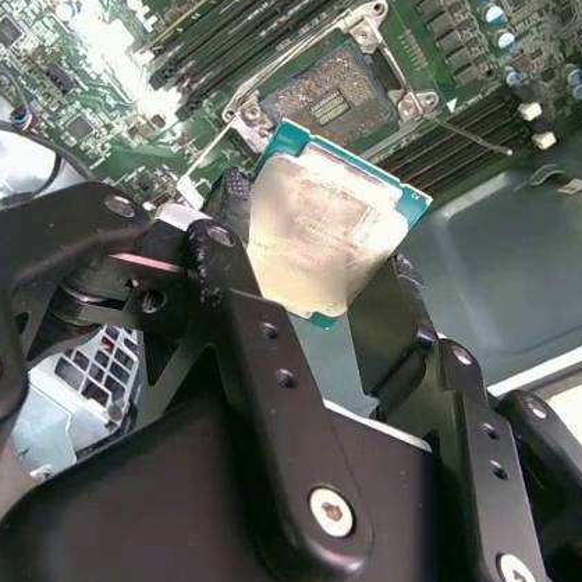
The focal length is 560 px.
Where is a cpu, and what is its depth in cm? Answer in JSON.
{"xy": [322, 236], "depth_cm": 14.4}
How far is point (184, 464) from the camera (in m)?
0.07
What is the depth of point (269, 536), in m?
0.06
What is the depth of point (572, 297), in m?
0.23
